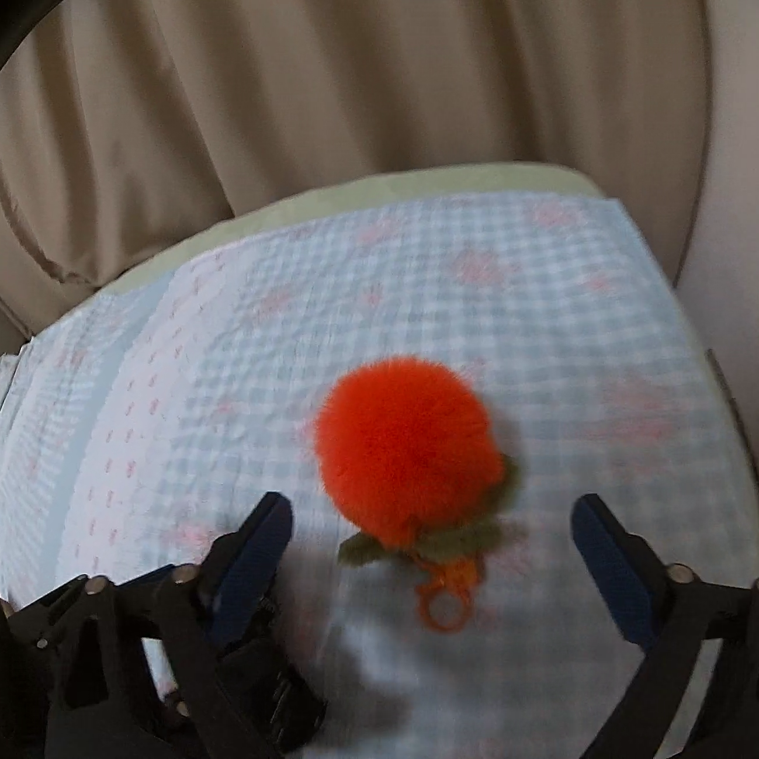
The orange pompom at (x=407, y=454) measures 71 mm across.
